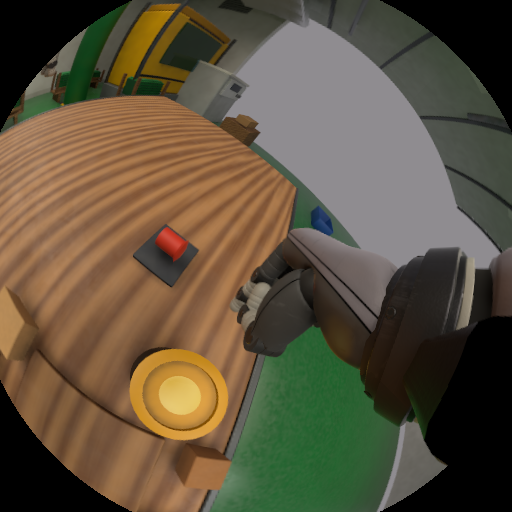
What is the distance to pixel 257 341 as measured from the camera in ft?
0.283

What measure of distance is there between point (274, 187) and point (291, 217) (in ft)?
0.617

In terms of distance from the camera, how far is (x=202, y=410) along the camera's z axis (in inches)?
4.59

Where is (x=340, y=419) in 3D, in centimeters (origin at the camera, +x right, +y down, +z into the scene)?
(94.5, 182.8, 111.6)

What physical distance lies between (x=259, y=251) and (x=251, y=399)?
349mm

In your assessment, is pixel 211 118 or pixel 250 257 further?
pixel 211 118

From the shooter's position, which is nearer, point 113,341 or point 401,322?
point 401,322

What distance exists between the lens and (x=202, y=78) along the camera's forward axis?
76.95 inches

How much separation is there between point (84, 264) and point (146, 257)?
0.116 metres

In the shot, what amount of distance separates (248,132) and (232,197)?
2.990m

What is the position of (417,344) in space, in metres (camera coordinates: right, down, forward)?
(0.035, 0.019, 0.022)

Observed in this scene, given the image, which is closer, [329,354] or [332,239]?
[332,239]

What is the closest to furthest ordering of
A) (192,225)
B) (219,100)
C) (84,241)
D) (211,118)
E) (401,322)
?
(401,322), (84,241), (192,225), (219,100), (211,118)

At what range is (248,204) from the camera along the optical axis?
0.543 metres

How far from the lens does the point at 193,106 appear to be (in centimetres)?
241.4

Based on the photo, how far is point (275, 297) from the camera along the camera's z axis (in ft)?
0.264

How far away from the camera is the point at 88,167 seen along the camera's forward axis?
229 millimetres

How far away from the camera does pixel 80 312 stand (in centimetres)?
14.3

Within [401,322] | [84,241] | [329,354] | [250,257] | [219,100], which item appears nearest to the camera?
[401,322]

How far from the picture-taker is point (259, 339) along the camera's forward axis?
8.7cm

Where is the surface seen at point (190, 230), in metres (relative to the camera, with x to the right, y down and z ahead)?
(-0.141, -0.055, 0.349)

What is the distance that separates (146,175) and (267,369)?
133.6 cm

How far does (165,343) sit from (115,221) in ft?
0.780
